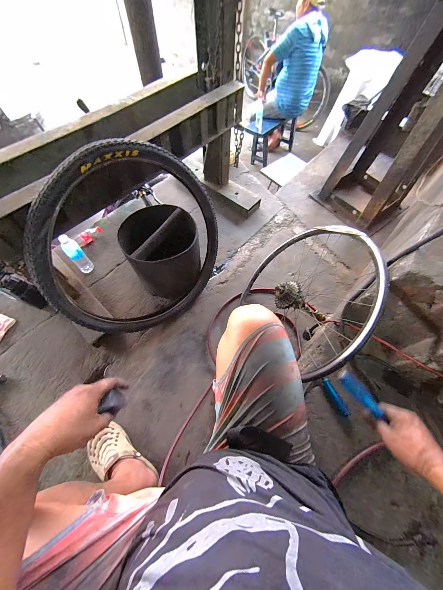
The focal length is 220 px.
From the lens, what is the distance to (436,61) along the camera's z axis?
93.1 centimetres

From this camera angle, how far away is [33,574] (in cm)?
31.1

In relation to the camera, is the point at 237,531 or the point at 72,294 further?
the point at 72,294

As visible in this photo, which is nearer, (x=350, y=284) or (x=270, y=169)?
(x=350, y=284)

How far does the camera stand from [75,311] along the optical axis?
2.367ft

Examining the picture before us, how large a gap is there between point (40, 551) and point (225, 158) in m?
1.403

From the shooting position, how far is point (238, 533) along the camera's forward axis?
23.2 centimetres

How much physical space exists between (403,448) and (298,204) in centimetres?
126.6

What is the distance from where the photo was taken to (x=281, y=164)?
6.366ft

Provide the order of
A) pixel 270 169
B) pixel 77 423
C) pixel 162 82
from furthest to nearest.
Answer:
1. pixel 270 169
2. pixel 162 82
3. pixel 77 423

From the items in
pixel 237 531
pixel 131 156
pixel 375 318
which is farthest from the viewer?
pixel 131 156

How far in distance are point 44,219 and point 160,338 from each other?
1.916ft

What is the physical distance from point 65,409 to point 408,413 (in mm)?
606

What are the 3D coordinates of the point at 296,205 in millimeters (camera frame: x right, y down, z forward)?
(455, -538, 1355)

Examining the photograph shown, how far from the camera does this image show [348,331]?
71.9 cm

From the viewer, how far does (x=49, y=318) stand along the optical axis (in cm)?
100.8

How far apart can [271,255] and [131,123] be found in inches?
29.71

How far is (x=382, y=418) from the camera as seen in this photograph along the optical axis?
0.457m

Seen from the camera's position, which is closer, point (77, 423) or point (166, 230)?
point (77, 423)

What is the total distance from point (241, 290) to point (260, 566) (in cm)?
88.7

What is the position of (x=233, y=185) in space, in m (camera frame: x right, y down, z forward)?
(0.070, -0.633, 1.295)

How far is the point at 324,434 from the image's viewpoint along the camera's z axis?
620 millimetres

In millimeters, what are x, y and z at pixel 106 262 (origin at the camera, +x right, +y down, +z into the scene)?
(-579, -165, 1133)
